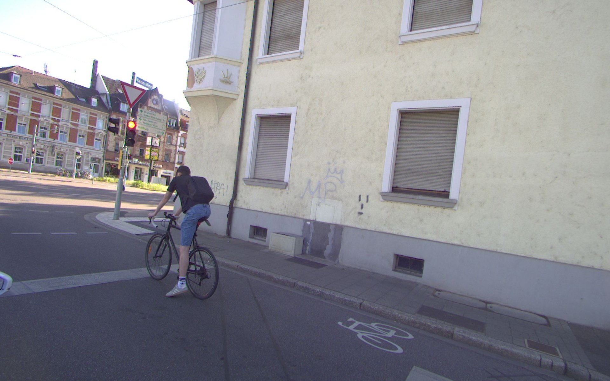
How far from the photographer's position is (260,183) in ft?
27.9

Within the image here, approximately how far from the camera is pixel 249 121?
350 inches

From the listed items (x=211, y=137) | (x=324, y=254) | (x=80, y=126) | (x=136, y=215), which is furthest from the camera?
(x=80, y=126)

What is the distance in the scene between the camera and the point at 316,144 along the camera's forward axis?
7.75 m

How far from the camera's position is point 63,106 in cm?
4890

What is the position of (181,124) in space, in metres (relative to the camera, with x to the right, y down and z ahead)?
(-26.87, -15.52, 67.66)

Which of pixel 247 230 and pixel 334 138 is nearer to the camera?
pixel 334 138

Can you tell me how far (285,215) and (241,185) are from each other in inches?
68.9

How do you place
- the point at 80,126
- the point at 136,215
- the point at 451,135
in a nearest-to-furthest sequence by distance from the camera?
the point at 451,135, the point at 136,215, the point at 80,126

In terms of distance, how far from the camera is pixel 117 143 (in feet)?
185

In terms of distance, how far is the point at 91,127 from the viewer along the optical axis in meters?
52.4

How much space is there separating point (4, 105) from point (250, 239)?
54614 mm

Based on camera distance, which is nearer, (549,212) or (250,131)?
(549,212)

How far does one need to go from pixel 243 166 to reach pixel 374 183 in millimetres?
3912

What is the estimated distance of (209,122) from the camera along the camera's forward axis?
9.81m

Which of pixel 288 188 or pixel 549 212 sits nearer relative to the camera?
pixel 549 212

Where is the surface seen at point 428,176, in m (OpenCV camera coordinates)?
(2.53, -0.45, 6.52)

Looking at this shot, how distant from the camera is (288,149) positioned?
8.21 metres

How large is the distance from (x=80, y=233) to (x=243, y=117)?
4.93 metres

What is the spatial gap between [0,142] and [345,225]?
56522 mm

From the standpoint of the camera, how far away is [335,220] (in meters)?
7.40

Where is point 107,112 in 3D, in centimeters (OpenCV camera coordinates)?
(-3412, -1424, 5389)

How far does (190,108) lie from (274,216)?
4812mm
